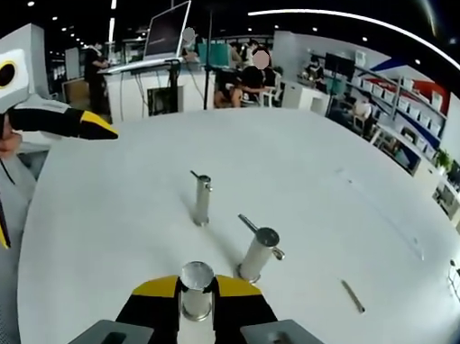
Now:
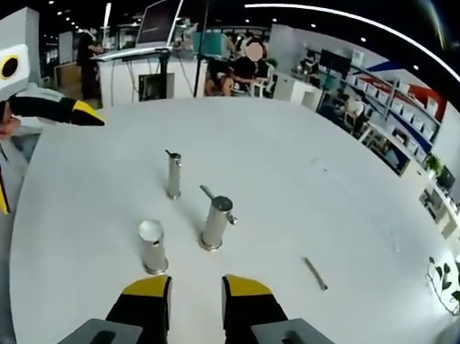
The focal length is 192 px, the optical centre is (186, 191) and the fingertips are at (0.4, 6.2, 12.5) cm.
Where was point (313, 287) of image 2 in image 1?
[351, 310]
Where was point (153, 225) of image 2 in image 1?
[199, 269]
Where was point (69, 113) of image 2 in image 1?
[77, 125]
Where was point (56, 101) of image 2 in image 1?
[61, 112]
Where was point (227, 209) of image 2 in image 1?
[274, 243]
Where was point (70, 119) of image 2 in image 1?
[78, 133]
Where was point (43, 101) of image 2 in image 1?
[47, 113]
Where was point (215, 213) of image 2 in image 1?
[260, 249]
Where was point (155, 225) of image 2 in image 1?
[202, 269]
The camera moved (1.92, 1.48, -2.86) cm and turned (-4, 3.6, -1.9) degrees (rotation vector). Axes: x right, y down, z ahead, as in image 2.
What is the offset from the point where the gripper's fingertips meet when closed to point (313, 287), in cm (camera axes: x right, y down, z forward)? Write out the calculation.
In image 1: (351, 310)
Lens distortion: too large to triangulate
Estimated depth ≈ 16.4 cm
Right of the camera ≈ 14.7 cm
Down from the camera ≈ 11.0 cm
From the fingertips = (right, down, depth) - fingertips = (14.7, 11.0, 16.4) - (0.4, 6.2, 12.5) = (14.3, 4.8, 3.9) cm
Is that point where the fingertips would close? no
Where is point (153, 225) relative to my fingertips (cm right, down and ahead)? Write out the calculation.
In image 1: (199, 269)
Lens distortion: too large to triangulate
Estimated depth ≈ 14.0 cm
Right of the camera = (x - centre x) · depth / focal length = (153 - 186) · 14.0 / 192 = -2.4 cm
Down from the camera = (y - centre y) · depth / focal length = (225 - 191) · 14.0 / 192 = 2.5 cm
From the fingertips = (right, down, depth) - fingertips = (-2.4, 2.5, 14.0) - (0.4, 6.2, 12.5) = (-2.8, -3.7, 1.5) cm
Is that point where the fingertips would close? no
